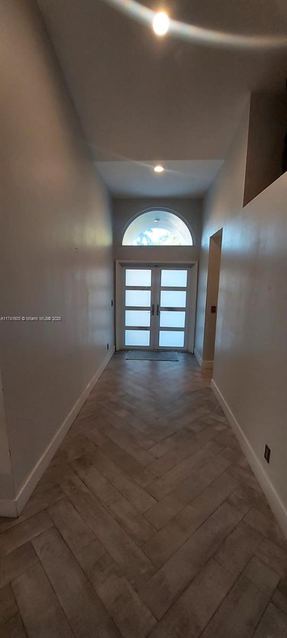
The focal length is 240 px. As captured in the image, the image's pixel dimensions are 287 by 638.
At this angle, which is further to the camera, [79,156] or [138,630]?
[79,156]

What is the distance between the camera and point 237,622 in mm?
1041

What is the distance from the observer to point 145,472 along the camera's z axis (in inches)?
72.4

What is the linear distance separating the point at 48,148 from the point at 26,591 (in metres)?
2.65

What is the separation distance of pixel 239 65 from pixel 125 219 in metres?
3.10

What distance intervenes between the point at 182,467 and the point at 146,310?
3471 mm

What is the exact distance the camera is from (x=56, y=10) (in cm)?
153

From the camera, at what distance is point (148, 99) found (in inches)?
85.1

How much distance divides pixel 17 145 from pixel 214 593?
2542mm

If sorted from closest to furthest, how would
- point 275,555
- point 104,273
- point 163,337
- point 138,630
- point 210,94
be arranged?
1. point 138,630
2. point 275,555
3. point 210,94
4. point 104,273
5. point 163,337

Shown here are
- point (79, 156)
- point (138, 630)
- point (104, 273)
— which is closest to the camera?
point (138, 630)

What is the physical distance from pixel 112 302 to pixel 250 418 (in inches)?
133

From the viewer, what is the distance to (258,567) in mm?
1248

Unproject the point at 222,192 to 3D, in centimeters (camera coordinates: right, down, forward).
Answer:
(103, -165, 314)

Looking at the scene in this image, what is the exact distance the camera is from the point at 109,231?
13.9ft

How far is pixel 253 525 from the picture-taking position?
1.47 meters

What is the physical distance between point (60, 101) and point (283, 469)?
3.16 meters

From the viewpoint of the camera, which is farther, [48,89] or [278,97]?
[278,97]

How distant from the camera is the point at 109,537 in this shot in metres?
1.37

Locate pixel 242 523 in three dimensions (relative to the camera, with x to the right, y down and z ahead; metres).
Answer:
(0.60, 1.25, 1.47)

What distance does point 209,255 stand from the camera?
12.6 feet

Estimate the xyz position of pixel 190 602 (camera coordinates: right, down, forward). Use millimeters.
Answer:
(216, 1300, 1103)

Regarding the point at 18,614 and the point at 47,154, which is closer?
the point at 18,614
